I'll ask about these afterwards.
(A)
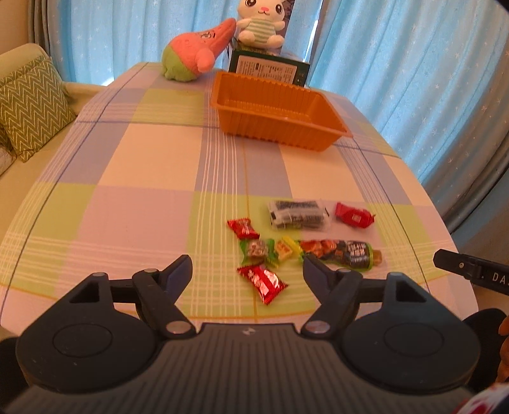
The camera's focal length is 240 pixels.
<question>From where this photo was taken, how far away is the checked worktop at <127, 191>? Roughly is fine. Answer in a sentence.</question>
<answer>From the lens, the checked worktop at <127, 191> is about 30 cm away.</answer>
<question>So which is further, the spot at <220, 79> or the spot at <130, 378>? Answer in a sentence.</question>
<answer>Given the spot at <220, 79> and the spot at <130, 378>, the farther one from the lens is the spot at <220, 79>.</answer>
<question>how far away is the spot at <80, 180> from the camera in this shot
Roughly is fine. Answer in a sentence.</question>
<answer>The spot at <80, 180> appears at a camera distance of 29 cm.</answer>
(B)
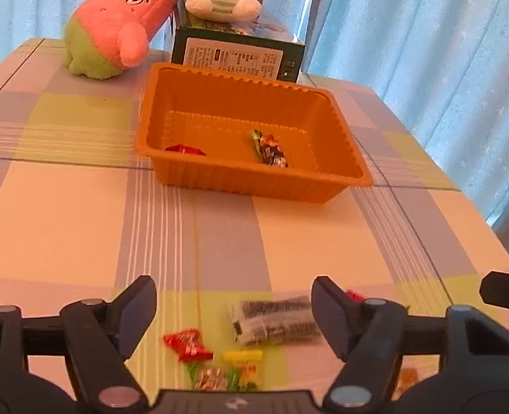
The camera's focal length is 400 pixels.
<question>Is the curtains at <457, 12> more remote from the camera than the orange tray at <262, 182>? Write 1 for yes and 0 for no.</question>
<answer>1</answer>
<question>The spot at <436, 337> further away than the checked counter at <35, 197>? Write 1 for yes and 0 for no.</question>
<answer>0</answer>
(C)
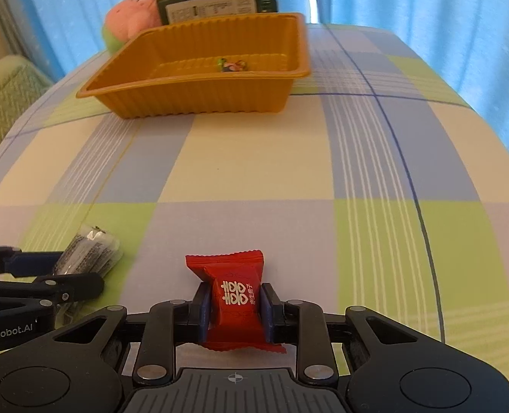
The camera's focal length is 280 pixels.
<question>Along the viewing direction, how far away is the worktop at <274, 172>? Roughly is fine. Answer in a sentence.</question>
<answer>From the viewpoint of this photo, the worktop at <274, 172> is 24 cm away.</answer>
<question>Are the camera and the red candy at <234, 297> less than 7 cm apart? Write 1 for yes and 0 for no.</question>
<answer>0</answer>
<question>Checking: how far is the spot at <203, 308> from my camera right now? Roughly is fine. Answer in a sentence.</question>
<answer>From where the picture was taken, the spot at <203, 308> is about 10 cm away.</answer>
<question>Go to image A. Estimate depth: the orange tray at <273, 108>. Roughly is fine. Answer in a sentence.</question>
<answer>The orange tray at <273, 108> is at a depth of 55 cm.</answer>
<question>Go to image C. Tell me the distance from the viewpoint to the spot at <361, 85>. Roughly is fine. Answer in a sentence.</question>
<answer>Looking through the camera, the spot at <361, 85> is about 34 cm away.</answer>
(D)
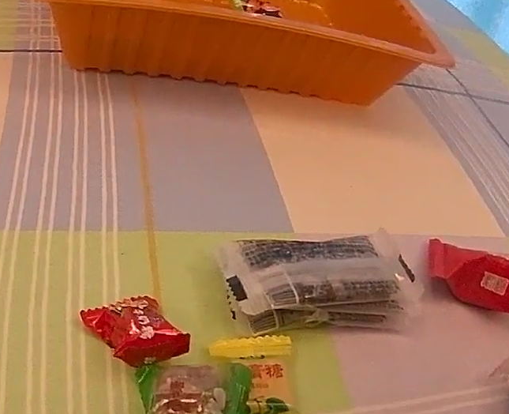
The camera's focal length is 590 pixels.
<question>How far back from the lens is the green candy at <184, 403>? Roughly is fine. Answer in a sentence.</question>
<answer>In camera coordinates, the green candy at <184, 403> has a depth of 18 cm.</answer>
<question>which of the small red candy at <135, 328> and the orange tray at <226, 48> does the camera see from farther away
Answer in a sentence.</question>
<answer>In terms of distance to the camera, between the small red candy at <135, 328> and the orange tray at <226, 48> the larger belongs to the orange tray.</answer>
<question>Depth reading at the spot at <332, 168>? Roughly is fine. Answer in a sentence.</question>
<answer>As far as I can tell, the spot at <332, 168> is 34 cm from the camera.</answer>
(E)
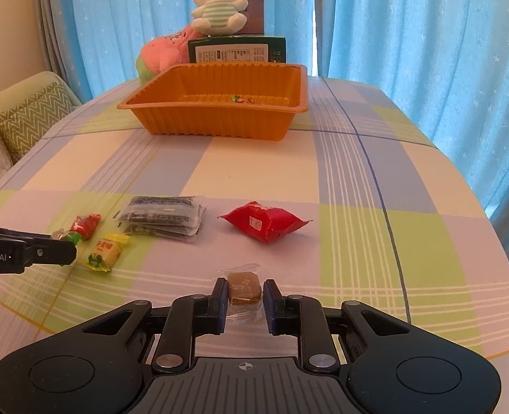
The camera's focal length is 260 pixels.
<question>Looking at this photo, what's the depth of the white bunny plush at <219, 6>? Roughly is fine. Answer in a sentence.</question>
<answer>The estimated depth of the white bunny plush at <219, 6> from the camera is 43 cm.</answer>
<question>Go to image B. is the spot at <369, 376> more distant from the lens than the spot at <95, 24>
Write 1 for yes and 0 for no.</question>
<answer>0</answer>
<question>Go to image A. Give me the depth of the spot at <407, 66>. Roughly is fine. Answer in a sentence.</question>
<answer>Measured from the camera, the spot at <407, 66> is 66 cm away.</answer>
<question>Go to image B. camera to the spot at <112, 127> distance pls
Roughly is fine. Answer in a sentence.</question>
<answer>The distance between the lens and the spot at <112, 127> is 50 cm.</answer>
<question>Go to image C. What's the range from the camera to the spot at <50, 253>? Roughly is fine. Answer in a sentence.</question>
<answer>In camera coordinates, the spot at <50, 253> has a depth of 17 cm.</answer>
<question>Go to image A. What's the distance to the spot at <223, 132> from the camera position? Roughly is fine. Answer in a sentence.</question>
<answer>Seen from the camera, the spot at <223, 132> lies at a depth of 44 cm.</answer>
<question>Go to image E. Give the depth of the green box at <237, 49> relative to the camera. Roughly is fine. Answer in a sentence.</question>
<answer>The estimated depth of the green box at <237, 49> from the camera is 47 cm.</answer>
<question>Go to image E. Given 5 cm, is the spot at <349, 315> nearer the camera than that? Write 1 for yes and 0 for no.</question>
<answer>0</answer>
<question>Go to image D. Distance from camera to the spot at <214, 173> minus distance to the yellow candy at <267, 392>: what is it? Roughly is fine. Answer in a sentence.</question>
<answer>From the viewpoint, the spot at <214, 173> is farther than the yellow candy at <267, 392> by approximately 11 cm.</answer>
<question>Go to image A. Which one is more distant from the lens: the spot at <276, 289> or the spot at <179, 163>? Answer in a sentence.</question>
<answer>Between the spot at <179, 163> and the spot at <276, 289>, the one that lies farther from the camera is the spot at <179, 163>.</answer>
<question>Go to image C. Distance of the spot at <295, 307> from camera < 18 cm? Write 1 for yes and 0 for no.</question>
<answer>1</answer>
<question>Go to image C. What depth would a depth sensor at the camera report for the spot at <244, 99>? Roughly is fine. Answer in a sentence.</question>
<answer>The distance between the lens and the spot at <244, 99> is 29 cm.</answer>
